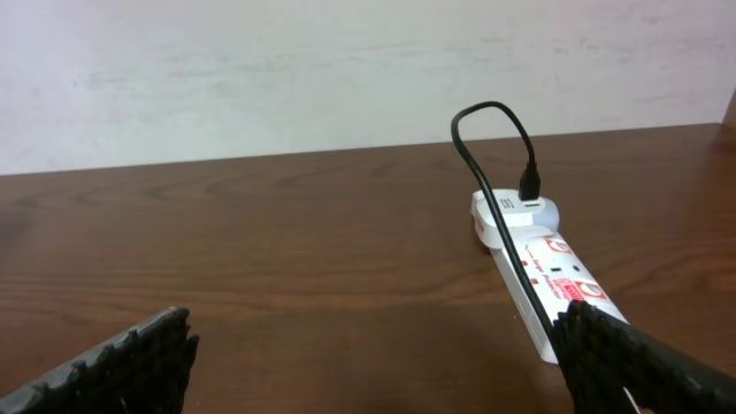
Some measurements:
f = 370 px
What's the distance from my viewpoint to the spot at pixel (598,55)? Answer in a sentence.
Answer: The camera is separated from the spot at pixel (598,55) by 0.558 meters.
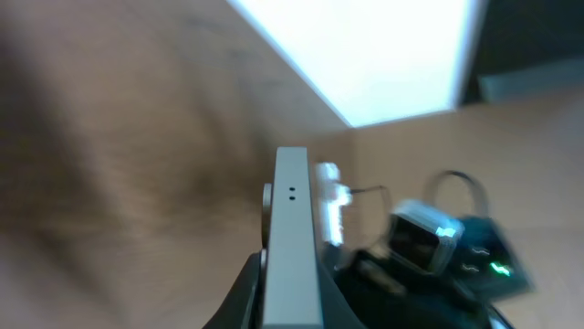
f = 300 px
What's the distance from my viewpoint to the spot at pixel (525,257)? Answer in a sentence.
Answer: The camera is separated from the spot at pixel (525,257) by 0.868 meters.
